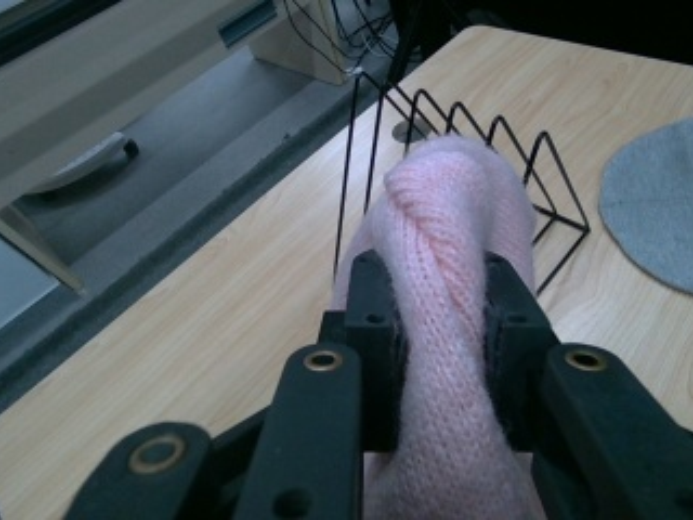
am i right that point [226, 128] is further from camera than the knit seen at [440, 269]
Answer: yes
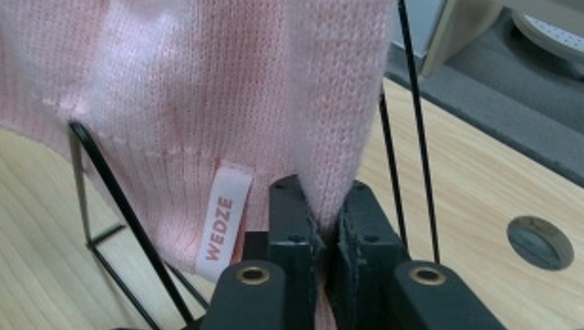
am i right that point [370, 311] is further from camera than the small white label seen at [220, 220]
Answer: no
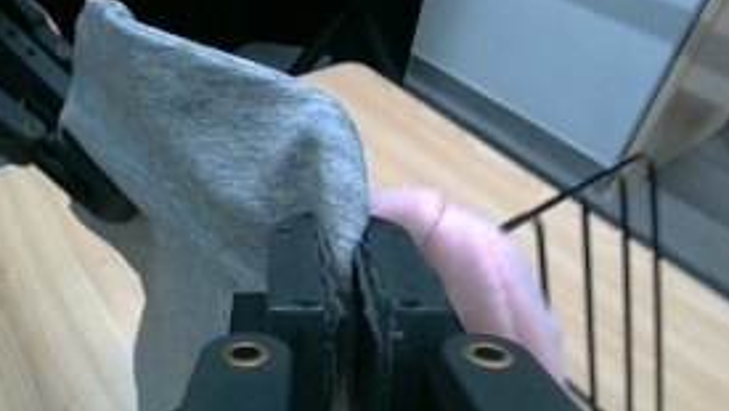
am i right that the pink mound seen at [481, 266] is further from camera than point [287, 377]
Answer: yes
